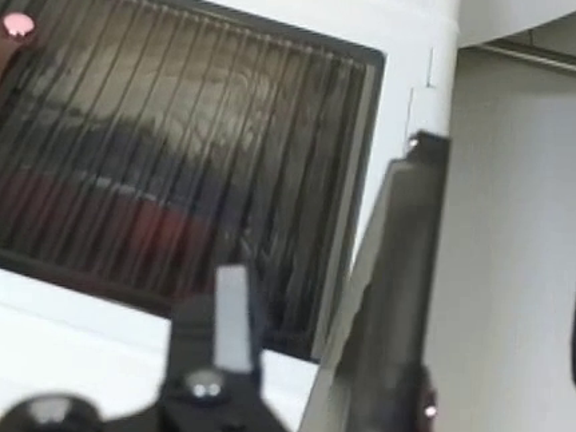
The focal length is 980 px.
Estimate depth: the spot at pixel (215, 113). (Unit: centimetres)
46.5
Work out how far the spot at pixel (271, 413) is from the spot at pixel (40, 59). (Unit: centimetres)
37.5
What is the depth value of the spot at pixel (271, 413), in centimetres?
11.9
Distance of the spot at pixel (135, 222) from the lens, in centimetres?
41.3
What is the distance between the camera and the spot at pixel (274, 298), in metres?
0.402
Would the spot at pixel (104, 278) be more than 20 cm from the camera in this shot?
yes
